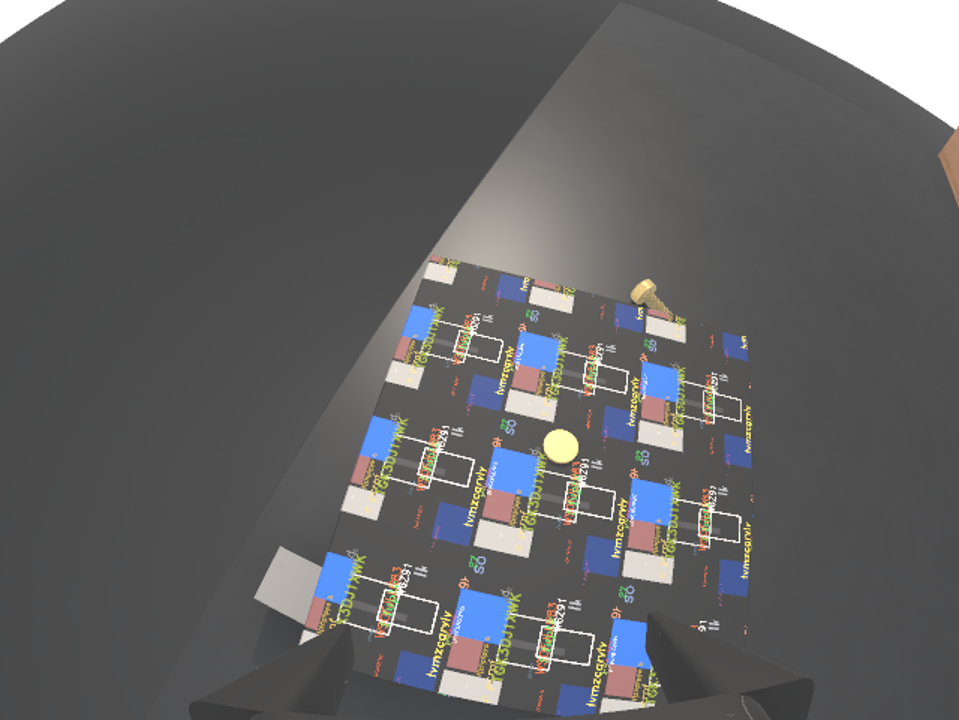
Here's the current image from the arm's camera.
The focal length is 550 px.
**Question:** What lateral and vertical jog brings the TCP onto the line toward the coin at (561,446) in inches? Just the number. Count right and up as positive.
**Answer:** [1.4, 1.1]

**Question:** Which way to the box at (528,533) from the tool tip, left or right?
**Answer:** right

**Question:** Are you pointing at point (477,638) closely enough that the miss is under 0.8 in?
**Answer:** no

